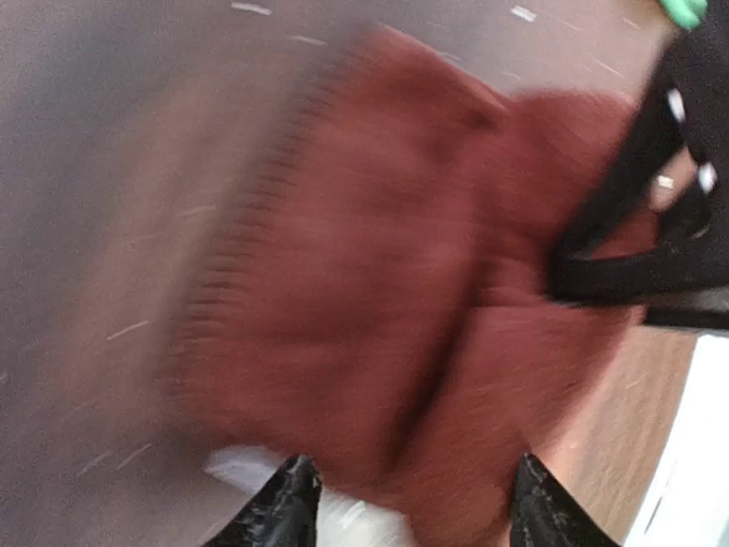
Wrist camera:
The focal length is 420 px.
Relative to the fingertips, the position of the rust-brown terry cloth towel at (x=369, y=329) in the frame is higher.
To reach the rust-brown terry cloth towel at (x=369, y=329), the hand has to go left.
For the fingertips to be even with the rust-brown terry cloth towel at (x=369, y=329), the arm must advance 42 millimeters.
